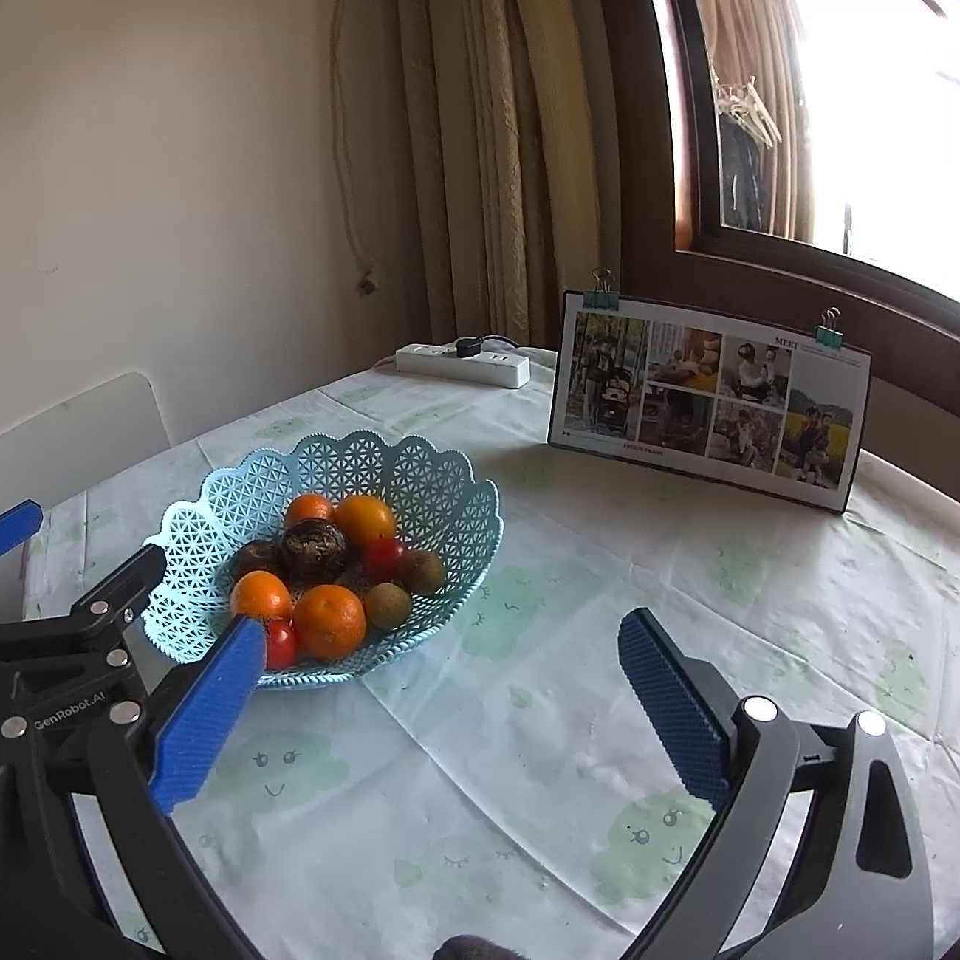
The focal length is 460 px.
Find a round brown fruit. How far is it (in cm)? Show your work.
Pixel: (386, 605)
Edges: (382, 583), (395, 628)
Span in the image = √((395 − 382)² + (628 − 583)²) = 47 px
True span ≈ 2.5 cm
Distance from the camera = focal length × true span ÷ span in the image = 460 × 2.5 ÷ 47 = 24.5 cm
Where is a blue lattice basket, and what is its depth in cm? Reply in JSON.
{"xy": [447, 511], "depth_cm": 29.3}
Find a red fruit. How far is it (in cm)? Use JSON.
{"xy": [382, 554], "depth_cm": 26.6}
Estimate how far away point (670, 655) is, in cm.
8.6
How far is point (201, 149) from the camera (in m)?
0.54
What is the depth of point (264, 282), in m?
0.73
